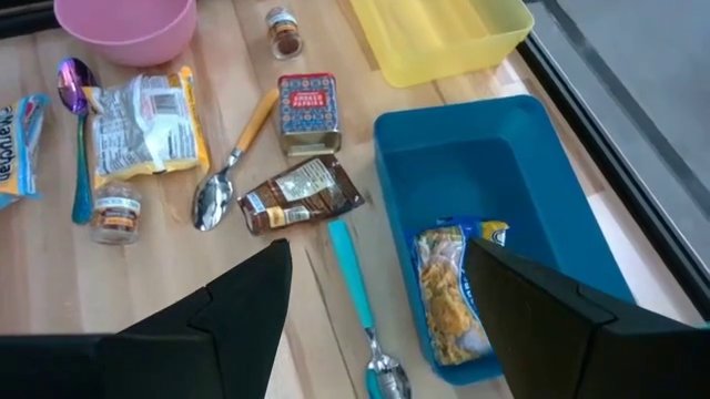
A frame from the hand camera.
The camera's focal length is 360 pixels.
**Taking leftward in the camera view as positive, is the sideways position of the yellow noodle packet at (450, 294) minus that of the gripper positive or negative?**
negative

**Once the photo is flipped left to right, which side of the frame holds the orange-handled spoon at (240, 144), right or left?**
right

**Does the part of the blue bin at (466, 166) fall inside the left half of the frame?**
no

